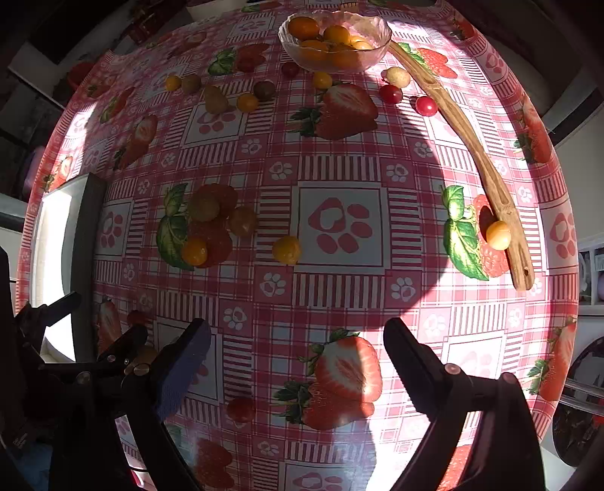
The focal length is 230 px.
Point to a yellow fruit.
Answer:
[498, 234]

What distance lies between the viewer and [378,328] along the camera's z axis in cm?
15.7

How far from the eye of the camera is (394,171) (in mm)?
171

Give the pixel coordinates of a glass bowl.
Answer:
(373,34)

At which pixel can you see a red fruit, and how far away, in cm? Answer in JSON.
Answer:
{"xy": [240, 409], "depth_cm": 14.7}

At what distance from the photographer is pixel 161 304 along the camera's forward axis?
18.4 centimetres

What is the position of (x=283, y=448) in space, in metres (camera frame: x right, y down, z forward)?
(-0.011, 0.165, 0.152)

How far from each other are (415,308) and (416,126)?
0.17 m

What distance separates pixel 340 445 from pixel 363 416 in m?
0.04

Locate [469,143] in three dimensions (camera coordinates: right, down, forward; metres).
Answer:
(0.167, -0.110, 0.157)

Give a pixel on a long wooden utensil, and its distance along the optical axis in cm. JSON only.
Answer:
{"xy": [479, 159], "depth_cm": 15.3}

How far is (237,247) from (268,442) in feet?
0.56

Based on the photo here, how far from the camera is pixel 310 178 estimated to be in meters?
0.18

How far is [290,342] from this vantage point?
165mm

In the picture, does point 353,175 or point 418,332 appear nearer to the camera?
point 418,332

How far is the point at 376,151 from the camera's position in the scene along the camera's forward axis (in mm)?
175

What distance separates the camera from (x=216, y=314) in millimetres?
176

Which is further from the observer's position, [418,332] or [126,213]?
[126,213]

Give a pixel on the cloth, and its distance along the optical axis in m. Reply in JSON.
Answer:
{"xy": [339, 295], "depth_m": 0.164}

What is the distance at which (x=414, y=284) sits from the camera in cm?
15.7

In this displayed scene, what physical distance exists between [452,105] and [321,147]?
158 millimetres

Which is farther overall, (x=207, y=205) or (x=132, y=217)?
(x=132, y=217)
